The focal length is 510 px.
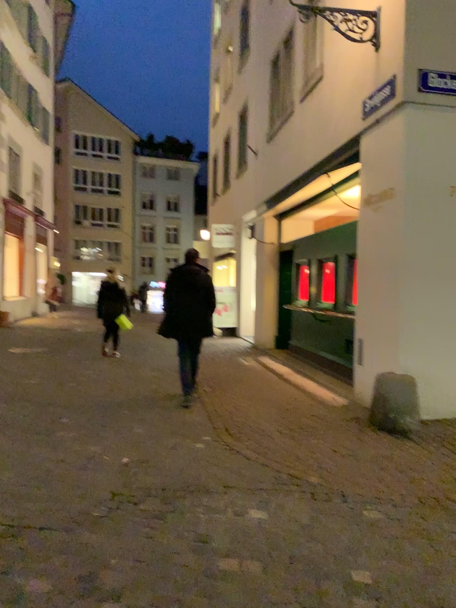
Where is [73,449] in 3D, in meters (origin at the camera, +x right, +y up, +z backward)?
(-1.14, -1.12, -3.74)

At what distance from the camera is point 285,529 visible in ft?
8.69

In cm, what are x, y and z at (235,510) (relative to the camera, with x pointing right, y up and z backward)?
(5, -120, -285)

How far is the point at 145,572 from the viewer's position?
2.22m

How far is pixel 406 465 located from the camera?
12.0 feet

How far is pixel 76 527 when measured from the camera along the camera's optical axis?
8.48 feet

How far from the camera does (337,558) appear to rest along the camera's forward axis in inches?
94.6

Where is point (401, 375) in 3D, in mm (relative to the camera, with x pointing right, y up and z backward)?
(1671, -747, -4844)

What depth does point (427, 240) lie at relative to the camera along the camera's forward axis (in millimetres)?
4762

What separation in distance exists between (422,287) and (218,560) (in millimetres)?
3345

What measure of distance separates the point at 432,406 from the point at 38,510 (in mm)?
3540

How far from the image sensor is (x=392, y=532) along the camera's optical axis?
2.69 metres

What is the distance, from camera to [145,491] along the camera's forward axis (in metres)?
3.05

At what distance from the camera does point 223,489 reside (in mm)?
3137

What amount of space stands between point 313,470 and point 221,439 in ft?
3.02
